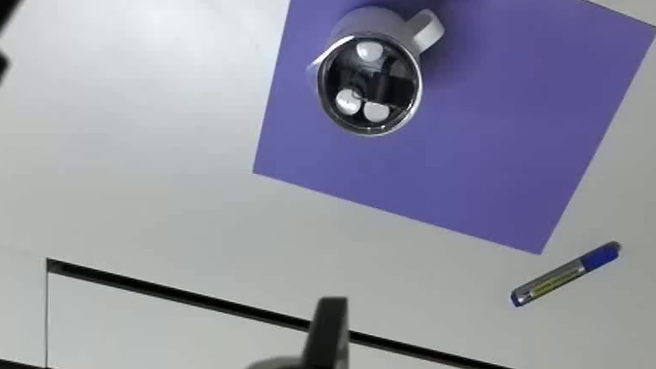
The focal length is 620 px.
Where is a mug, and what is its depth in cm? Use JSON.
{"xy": [366, 71], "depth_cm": 52.4}
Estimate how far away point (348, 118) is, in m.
0.52
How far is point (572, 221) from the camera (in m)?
0.68
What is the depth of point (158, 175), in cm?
64.9
